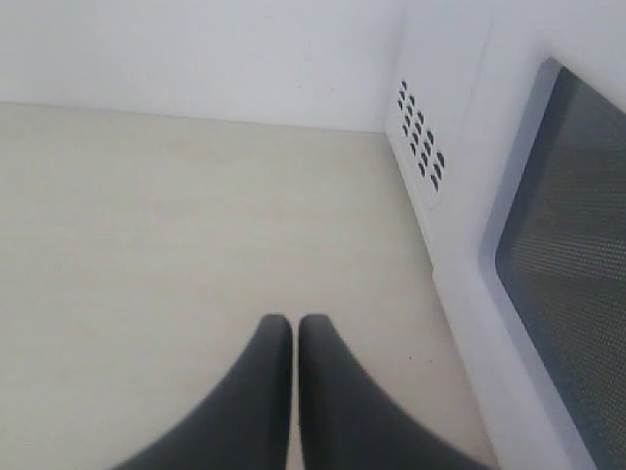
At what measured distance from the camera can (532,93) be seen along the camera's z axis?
1.052 feet

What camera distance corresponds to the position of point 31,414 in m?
0.329

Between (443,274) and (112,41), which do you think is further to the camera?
(112,41)

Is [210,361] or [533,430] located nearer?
[533,430]

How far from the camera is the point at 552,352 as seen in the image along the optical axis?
289 millimetres

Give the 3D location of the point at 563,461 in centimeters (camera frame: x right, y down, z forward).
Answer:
(11.1, 10.0, 26.6)

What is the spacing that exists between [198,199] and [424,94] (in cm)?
22.5

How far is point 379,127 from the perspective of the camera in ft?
2.272

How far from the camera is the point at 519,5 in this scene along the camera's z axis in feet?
1.100

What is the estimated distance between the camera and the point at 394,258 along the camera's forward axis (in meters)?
0.490

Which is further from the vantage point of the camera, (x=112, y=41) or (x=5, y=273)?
(x=112, y=41)

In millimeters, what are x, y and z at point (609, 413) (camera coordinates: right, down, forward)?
(121, 72, 244)

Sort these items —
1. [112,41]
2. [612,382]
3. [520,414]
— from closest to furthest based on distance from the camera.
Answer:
1. [612,382]
2. [520,414]
3. [112,41]

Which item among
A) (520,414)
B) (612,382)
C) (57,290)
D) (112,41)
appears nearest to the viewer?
(612,382)

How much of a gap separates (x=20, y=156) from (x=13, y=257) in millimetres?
171

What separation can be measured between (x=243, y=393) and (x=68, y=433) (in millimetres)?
281

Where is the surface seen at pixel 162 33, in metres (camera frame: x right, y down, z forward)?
(-0.160, -0.214, 0.618)

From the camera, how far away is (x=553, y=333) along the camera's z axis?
0.288 m

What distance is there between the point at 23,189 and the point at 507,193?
0.413 m

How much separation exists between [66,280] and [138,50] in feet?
1.011

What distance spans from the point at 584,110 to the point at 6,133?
22.06 inches

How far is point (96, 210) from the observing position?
506mm

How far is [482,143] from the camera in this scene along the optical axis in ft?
1.243
